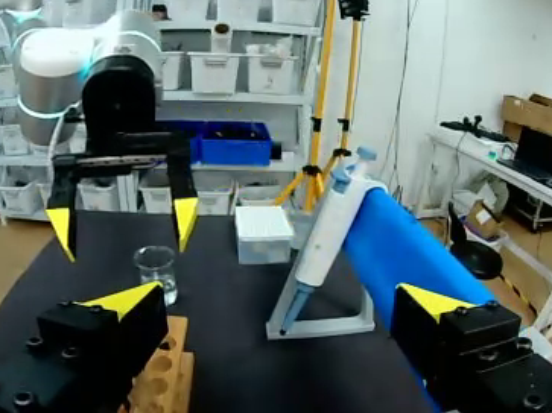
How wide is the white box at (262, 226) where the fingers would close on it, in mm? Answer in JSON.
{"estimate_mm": 108}
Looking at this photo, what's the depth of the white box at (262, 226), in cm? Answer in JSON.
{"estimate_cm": 61.6}
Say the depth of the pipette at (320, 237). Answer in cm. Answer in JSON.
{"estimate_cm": 29.1}
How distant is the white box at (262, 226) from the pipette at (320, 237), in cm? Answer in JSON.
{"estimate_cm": 33.5}
